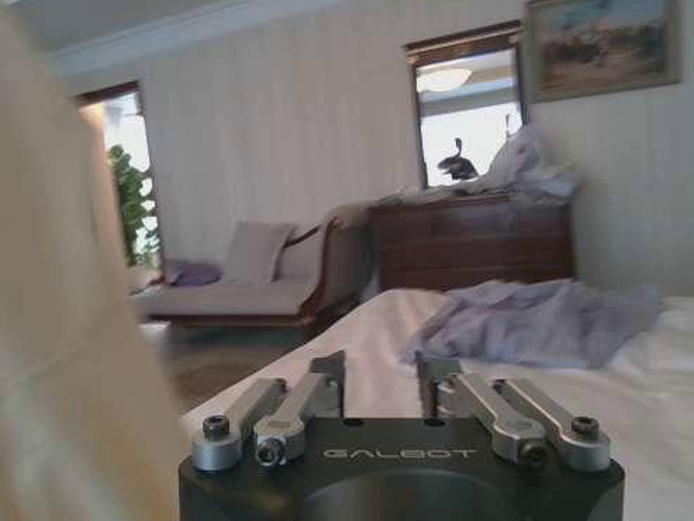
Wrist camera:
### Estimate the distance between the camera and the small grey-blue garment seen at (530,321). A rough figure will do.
113 cm.

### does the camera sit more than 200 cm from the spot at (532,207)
yes

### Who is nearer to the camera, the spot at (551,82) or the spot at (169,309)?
The spot at (551,82) is nearer the lens.

